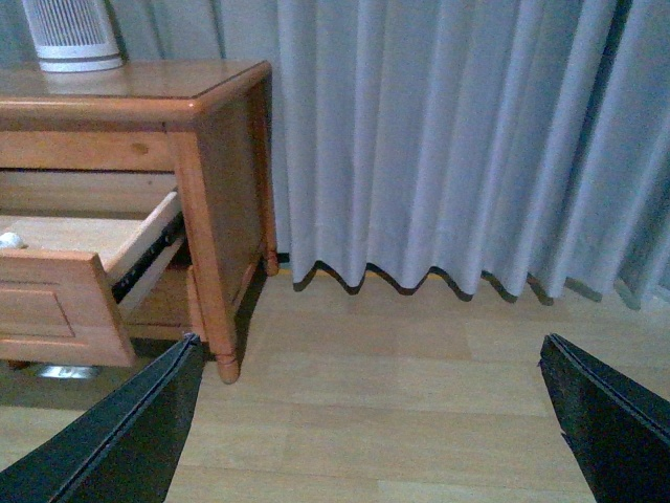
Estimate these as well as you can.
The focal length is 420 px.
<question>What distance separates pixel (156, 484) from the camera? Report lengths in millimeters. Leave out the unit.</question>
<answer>80</answer>
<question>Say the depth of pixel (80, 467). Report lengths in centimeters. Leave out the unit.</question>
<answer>6.1</answer>
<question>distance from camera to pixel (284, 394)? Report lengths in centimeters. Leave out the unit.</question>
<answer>75.3</answer>
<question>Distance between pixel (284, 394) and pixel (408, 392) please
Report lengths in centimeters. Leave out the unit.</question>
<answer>22.7</answer>
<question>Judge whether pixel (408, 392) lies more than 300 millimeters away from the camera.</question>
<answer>yes</answer>
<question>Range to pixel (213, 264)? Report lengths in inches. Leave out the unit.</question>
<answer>23.5</answer>
